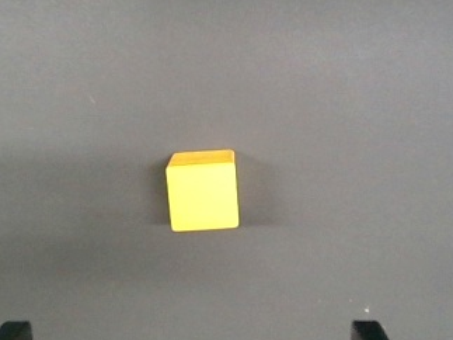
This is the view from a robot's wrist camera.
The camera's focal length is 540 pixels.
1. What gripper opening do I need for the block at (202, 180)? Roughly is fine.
It's about 0.05 metres across.
